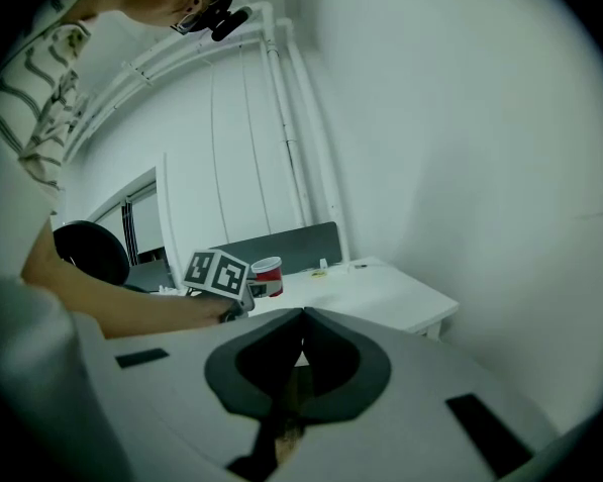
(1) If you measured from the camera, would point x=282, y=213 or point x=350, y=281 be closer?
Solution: It looks like point x=350, y=281 is nearer.
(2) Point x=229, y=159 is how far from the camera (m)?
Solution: Roughly 0.936 metres.
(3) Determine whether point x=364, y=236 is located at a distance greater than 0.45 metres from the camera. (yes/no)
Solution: yes
